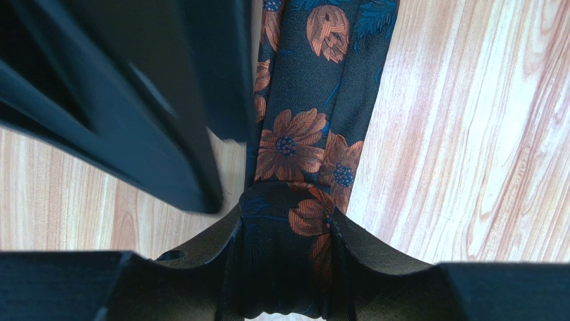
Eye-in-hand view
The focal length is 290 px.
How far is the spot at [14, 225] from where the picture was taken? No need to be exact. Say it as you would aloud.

Sixteen centimetres

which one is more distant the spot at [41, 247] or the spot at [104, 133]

The spot at [41, 247]

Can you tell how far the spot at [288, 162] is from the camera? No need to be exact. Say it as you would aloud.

Fourteen centimetres

